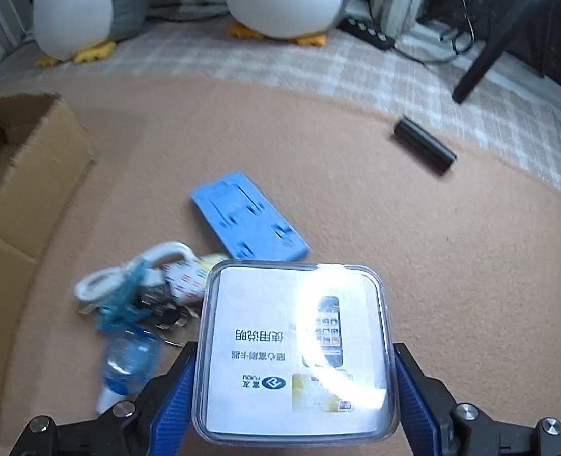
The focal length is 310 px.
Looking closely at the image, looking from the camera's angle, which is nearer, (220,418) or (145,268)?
(220,418)

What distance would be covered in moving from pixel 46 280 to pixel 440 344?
26.2 centimetres

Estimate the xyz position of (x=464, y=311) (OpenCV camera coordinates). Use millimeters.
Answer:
(114, 49, 165)

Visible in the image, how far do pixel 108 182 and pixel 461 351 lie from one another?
265 millimetres

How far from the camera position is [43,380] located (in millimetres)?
144

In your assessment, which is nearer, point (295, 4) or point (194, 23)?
point (295, 4)

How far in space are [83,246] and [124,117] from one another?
4.78 inches

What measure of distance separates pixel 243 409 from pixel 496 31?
0.334 metres

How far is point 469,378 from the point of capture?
146mm

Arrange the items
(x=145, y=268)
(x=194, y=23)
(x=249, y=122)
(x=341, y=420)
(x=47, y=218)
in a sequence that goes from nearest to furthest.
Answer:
(x=341, y=420), (x=145, y=268), (x=47, y=218), (x=249, y=122), (x=194, y=23)

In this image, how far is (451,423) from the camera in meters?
0.059

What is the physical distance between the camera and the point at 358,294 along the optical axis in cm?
11.0

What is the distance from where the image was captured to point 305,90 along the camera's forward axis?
24.8cm

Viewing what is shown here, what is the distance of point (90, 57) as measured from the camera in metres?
0.295

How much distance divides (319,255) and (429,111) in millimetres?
175

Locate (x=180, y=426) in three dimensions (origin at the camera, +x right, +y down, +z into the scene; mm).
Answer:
(-31, 58, 77)

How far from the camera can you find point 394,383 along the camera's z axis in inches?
3.49

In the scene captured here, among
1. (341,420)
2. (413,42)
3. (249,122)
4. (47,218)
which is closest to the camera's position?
(341,420)

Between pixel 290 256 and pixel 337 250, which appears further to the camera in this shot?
pixel 337 250

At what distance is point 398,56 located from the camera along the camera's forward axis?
0.286 m

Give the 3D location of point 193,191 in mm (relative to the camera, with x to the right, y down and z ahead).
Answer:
(-55, -24, 194)

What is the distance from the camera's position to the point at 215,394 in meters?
0.086

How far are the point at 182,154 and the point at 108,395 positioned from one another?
0.547ft
